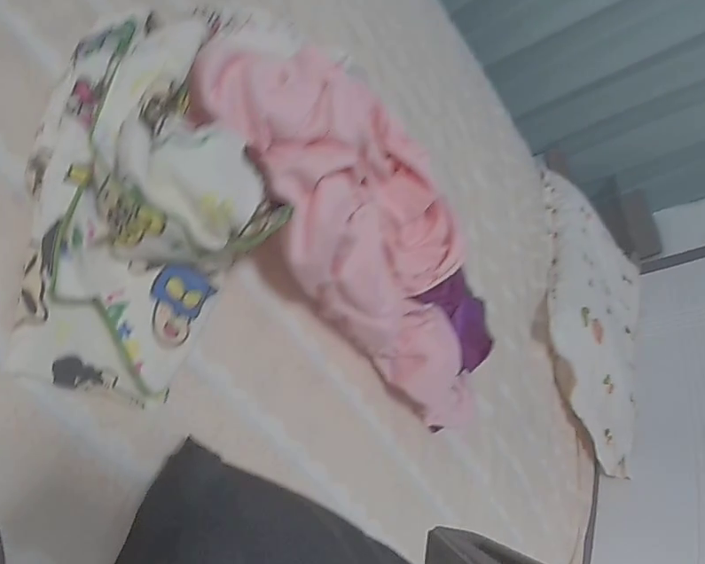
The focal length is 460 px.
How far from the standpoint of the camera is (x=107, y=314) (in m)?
0.210

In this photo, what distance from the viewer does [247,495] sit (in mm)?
240

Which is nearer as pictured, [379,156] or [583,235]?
[379,156]

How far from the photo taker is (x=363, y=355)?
1.334 feet

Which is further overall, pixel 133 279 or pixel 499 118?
pixel 499 118

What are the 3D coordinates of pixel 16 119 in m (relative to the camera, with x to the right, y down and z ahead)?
(-0.184, -0.099, 0.209)

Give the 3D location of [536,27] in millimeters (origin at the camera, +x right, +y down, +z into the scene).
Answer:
(600, -767, 1351)

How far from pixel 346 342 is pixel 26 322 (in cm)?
26.0

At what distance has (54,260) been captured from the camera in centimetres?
18.0

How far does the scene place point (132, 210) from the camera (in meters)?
0.203

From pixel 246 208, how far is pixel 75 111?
0.360ft

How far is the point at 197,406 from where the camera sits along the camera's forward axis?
261 millimetres

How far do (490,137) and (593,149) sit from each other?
2.782 ft

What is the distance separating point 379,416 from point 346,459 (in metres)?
0.061

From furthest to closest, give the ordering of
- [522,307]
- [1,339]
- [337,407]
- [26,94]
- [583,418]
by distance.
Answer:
[583,418]
[522,307]
[337,407]
[26,94]
[1,339]

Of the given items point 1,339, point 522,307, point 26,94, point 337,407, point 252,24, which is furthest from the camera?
point 522,307

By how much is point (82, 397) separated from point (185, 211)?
11.2 centimetres

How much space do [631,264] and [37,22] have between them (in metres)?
1.496

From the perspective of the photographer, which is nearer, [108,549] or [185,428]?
[108,549]

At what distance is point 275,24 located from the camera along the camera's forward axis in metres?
0.332

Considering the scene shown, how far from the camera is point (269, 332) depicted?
32.6cm

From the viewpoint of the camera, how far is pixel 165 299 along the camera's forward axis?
23.1cm

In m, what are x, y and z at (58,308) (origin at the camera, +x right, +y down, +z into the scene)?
(-0.144, 0.012, 0.197)
